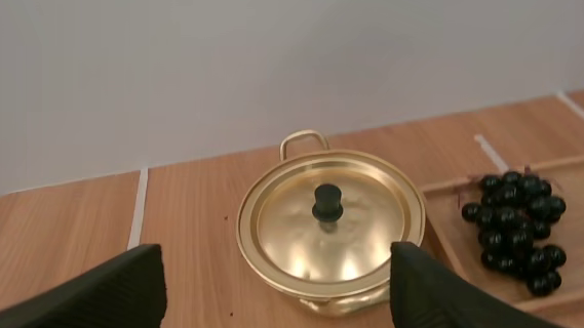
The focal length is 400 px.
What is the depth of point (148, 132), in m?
0.498
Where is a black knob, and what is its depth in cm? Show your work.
Location: (327, 203)
Endpoints: (327, 183), (327, 222)
Size in the image = 222 - 183 = 39 px
Physical size ≈ 3.4 cm
Distance from the camera = focal length × physical size / size in the image = 400 × 3.4 / 39 = 34.9 cm
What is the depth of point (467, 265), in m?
0.381
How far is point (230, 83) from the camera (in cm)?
47.6
